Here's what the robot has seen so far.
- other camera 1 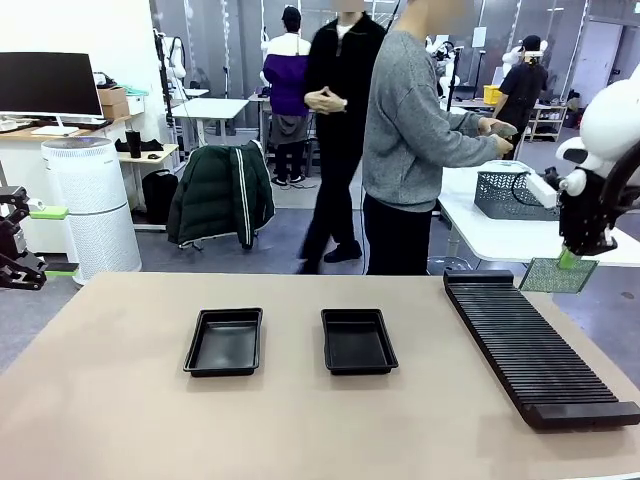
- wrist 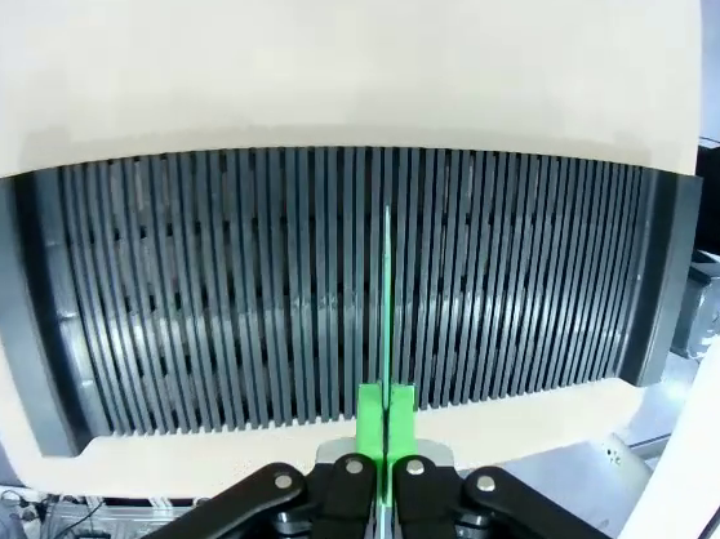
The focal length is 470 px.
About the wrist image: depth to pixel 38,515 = 118.9 centimetres.
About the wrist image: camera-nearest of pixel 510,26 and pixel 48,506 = Pixel 510,26.
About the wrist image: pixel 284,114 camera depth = 25.6 centimetres.
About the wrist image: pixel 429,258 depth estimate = 28.1 centimetres.
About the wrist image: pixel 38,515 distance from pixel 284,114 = 173.7 centimetres.
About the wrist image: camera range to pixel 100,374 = 25.5 centimetres.
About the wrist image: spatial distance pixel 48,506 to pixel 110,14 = 168.7 centimetres.
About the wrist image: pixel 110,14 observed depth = 21.2 centimetres.
